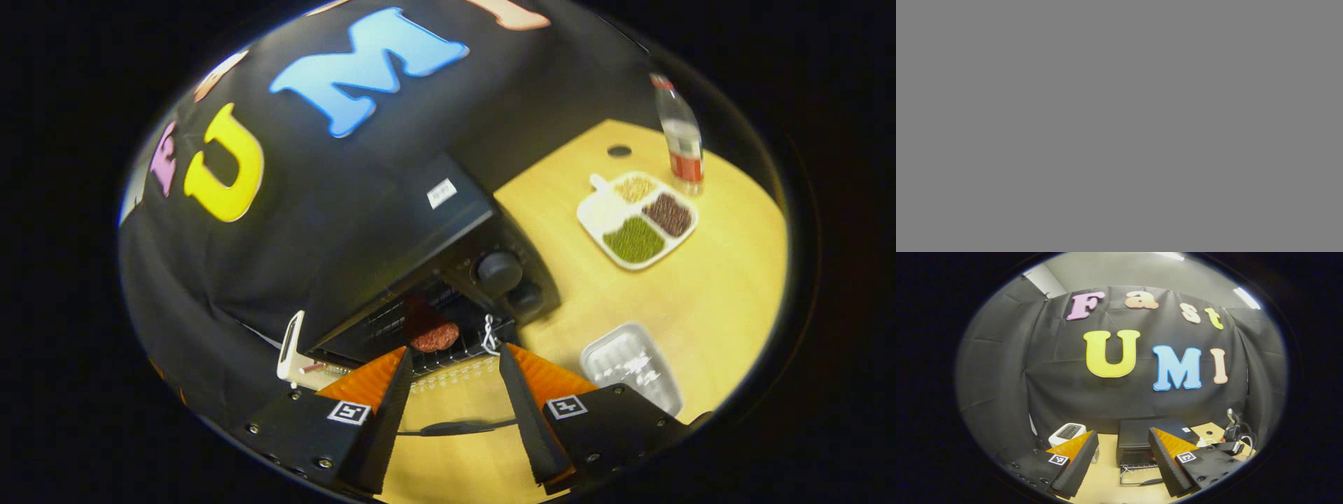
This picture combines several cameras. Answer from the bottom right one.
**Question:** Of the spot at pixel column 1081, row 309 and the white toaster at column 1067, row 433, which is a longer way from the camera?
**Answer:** the spot at pixel column 1081, row 309

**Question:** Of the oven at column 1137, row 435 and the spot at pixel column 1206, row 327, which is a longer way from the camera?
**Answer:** the spot at pixel column 1206, row 327

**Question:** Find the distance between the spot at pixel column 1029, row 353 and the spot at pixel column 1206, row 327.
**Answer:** 146.6 centimeters

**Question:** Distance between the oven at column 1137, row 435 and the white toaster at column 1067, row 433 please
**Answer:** 33.8 centimeters

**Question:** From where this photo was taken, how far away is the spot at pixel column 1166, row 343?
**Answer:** 65.4 centimeters

